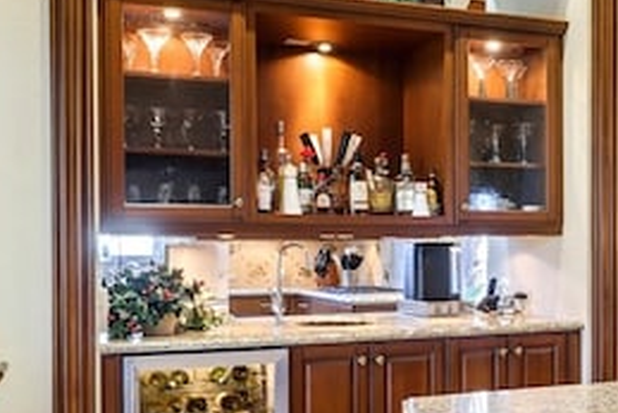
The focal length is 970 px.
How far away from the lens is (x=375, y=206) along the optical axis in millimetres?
4654

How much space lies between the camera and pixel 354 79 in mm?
5105

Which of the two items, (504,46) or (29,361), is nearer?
(29,361)

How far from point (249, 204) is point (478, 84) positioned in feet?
4.28

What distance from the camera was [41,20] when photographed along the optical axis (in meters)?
3.83

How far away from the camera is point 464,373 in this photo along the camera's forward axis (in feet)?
14.2

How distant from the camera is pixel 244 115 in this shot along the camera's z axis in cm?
431

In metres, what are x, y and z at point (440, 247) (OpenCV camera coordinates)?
(0.67, 0.21, 4.89)

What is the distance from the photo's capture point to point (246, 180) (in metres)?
4.32

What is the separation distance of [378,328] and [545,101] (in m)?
1.42

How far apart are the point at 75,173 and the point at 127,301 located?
2.11 ft

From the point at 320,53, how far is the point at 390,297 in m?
1.53

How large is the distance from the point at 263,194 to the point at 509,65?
1399mm

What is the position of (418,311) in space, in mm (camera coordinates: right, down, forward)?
(558, 533, 4870)

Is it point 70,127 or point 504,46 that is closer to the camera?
point 70,127

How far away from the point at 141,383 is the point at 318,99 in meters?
1.82

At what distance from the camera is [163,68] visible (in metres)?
4.27

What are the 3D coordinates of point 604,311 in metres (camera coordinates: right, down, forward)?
(1.43, 0.50, 4.51)

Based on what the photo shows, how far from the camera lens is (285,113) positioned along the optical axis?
5.01 metres

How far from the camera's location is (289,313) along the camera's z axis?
20.0 ft

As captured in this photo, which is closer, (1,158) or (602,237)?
(1,158)
